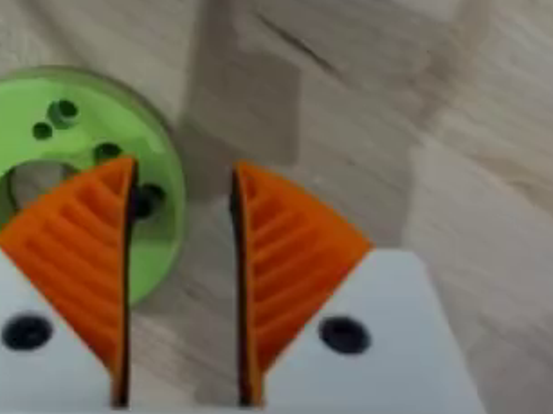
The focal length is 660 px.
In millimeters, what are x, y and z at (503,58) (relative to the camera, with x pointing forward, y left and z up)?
(220, -71, 48)

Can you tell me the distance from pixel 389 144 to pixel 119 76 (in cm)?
9.4

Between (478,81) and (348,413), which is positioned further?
(478,81)

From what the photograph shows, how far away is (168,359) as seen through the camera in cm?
26.1

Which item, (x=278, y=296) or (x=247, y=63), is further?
(x=247, y=63)

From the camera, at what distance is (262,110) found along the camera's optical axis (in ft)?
0.726

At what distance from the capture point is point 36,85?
194mm

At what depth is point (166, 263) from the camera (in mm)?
231

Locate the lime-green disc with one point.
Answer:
(45, 173)

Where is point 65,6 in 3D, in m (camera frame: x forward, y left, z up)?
(0.201, 0.067, 0.065)

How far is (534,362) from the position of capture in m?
0.271

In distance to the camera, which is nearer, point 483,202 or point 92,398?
point 92,398

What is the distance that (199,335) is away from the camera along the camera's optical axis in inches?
10.14

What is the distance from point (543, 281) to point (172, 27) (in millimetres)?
160

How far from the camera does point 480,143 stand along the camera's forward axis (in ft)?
0.760

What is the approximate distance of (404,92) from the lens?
8.75 inches

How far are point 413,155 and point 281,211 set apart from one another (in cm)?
8.8

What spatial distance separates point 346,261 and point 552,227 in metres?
0.132
